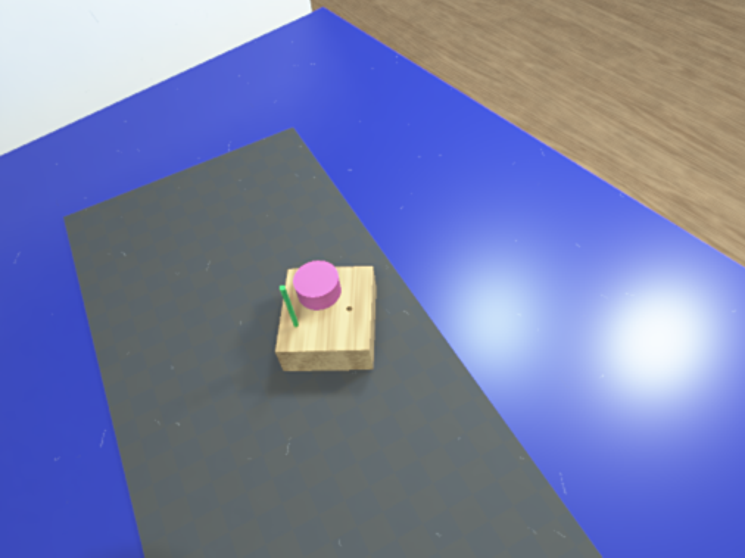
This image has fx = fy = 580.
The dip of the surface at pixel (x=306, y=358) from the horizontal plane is 89 deg.
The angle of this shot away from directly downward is 38 deg.
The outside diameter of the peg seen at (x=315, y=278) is 1.4 inches.
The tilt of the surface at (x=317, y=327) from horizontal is 0 deg.
